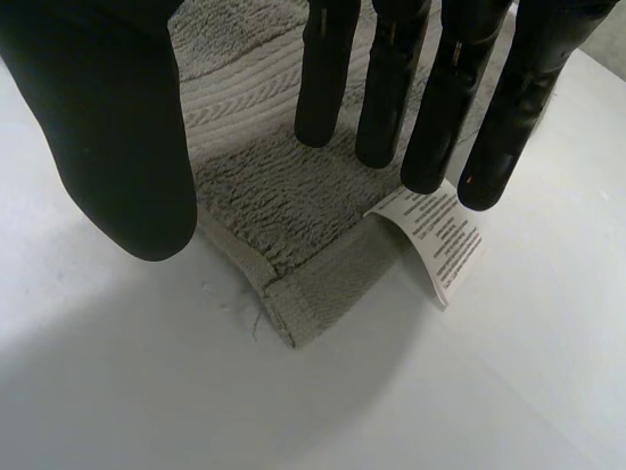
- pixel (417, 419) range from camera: 0.166m
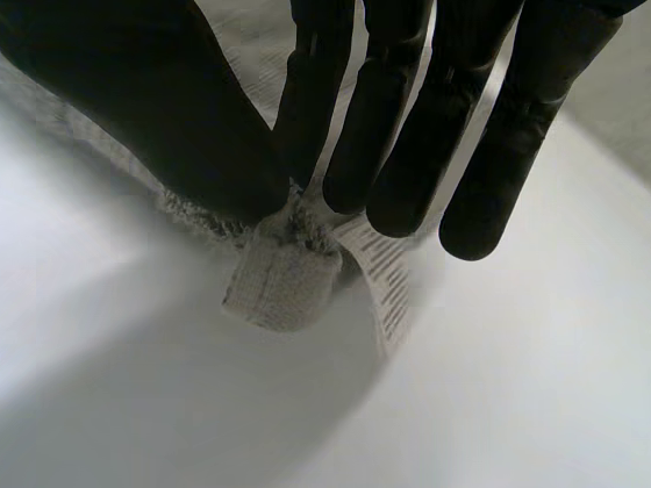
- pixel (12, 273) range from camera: 0.161m
